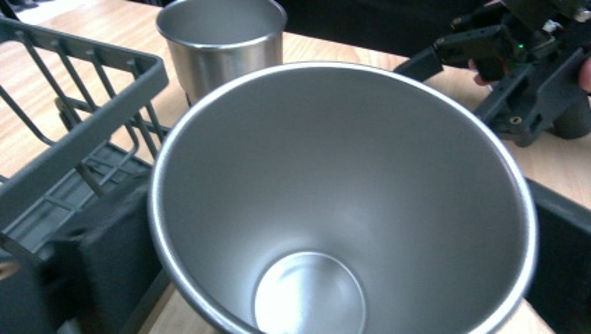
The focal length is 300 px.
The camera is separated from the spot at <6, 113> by 248 mm.
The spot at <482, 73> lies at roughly 237 mm from the camera.
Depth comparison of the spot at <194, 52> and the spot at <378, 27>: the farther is the spot at <378, 27>.
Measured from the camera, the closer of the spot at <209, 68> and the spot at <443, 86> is the spot at <209, 68>.
